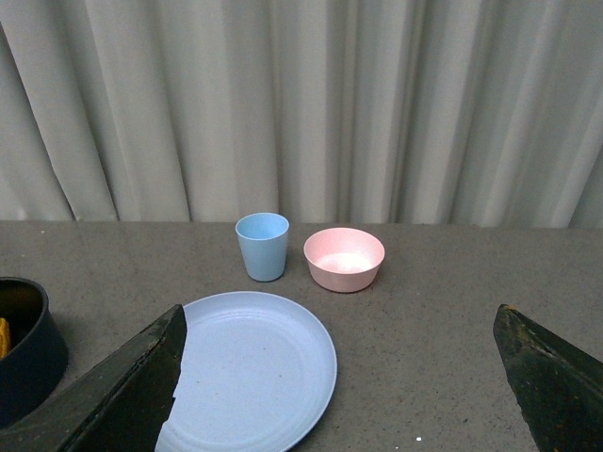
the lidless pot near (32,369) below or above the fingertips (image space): Below.
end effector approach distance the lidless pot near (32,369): 17.4 cm.
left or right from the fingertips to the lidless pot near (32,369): Left.
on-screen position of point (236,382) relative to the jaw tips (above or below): Below.
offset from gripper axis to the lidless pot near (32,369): Left: 27.7 cm; down: 23.6 cm.
